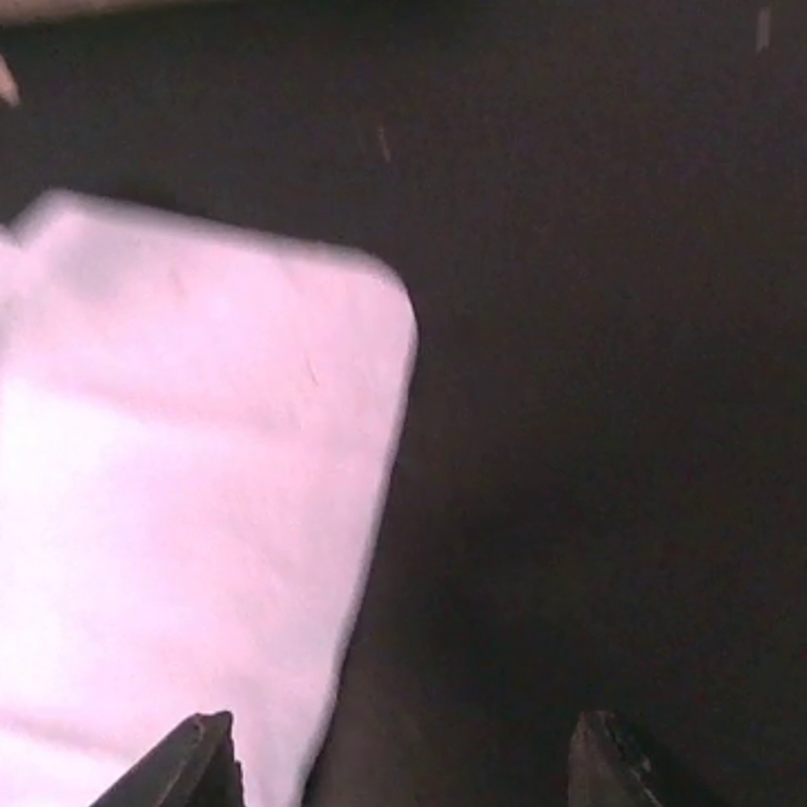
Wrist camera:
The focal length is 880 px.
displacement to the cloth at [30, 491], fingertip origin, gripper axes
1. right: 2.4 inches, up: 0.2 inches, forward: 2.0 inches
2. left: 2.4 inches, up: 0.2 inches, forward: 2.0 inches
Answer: 2
